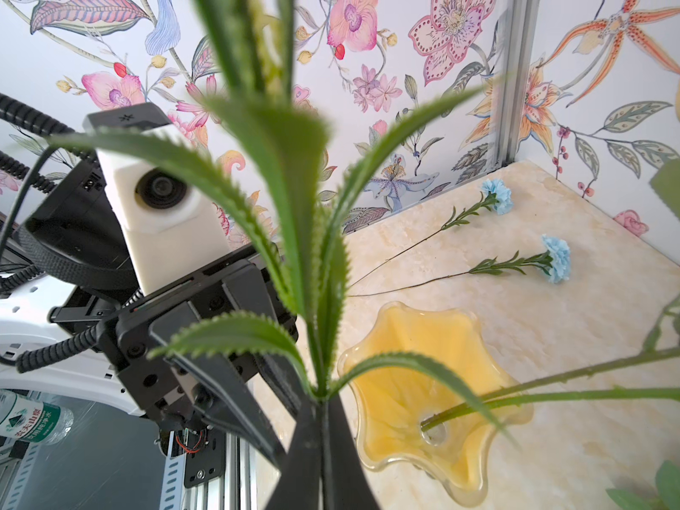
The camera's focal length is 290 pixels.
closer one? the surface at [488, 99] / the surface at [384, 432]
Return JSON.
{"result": "surface at [384, 432]"}
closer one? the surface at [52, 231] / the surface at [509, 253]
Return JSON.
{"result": "surface at [52, 231]"}
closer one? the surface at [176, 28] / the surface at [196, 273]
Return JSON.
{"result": "surface at [196, 273]"}
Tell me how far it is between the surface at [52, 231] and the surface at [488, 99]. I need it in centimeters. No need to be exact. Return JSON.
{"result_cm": 73}
